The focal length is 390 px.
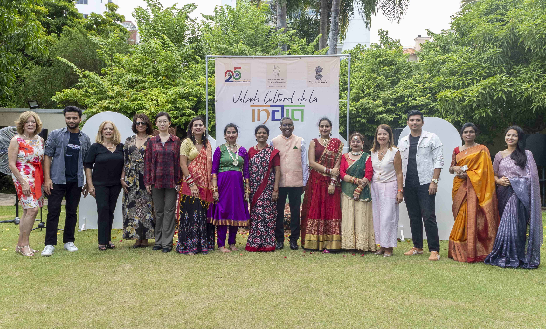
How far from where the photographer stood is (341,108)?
12328mm

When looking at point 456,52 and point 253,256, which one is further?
point 456,52

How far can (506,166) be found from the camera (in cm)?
427

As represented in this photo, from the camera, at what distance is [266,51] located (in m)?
14.6

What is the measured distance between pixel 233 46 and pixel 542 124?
969 centimetres

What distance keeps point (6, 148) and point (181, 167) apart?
3.29m

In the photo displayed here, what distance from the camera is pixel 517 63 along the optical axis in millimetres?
9320

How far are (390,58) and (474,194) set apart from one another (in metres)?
10.2

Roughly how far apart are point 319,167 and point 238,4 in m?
12.6

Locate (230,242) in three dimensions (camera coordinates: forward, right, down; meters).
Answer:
(4.80, -0.52, 0.95)

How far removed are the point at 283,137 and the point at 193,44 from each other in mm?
9551

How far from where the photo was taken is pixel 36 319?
2693mm

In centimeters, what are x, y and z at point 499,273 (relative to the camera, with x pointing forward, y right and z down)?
(385, 222, 107)

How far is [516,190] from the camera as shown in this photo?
416 cm

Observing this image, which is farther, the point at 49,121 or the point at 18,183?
the point at 49,121

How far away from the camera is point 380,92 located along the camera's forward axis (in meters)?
12.8

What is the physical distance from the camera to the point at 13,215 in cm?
764

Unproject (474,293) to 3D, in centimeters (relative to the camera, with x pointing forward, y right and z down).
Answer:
(328, 168, 108)

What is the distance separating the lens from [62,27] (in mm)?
18125

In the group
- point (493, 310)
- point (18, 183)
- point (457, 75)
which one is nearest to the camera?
point (493, 310)

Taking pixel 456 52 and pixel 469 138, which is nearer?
pixel 469 138

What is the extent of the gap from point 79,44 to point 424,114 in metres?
13.5

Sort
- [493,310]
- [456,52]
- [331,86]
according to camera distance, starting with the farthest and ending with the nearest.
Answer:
[456,52], [331,86], [493,310]
